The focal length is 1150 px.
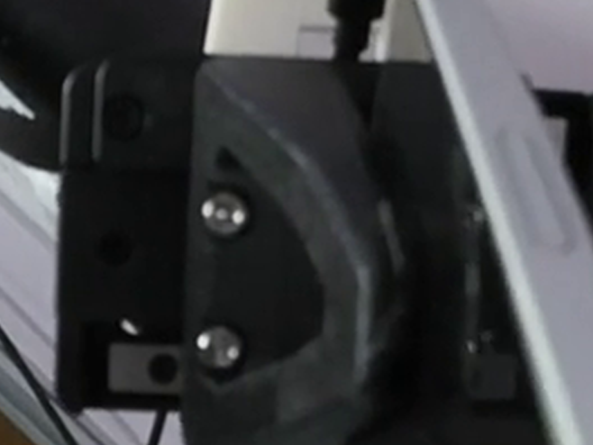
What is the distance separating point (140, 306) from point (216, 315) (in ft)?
0.10

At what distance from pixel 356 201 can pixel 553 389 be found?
59mm

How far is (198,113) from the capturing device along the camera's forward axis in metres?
0.18

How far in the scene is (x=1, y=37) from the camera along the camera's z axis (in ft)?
0.87

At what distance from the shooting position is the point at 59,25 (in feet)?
0.86

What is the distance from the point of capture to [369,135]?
152 millimetres

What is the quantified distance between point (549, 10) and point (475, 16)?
544mm

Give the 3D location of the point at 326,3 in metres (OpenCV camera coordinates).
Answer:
(0.006, -0.040, 0.209)

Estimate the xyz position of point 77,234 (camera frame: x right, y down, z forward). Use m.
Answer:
(-0.038, 0.002, 0.197)

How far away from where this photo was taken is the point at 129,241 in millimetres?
200

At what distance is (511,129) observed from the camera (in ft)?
0.34

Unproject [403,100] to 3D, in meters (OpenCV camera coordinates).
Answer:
(0.012, -0.014, 0.133)

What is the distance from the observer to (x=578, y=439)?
0.07m

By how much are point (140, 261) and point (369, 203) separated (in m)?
0.08

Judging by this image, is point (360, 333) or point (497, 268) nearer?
point (497, 268)

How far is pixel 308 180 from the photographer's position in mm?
141

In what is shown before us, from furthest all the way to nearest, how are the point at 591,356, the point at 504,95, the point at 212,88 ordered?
the point at 212,88 > the point at 504,95 > the point at 591,356

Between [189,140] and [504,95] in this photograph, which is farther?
[189,140]

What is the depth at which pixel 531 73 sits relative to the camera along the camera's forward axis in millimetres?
658

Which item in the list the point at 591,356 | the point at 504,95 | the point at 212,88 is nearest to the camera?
the point at 591,356

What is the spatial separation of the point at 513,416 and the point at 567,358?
12mm

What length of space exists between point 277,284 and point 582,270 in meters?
0.09
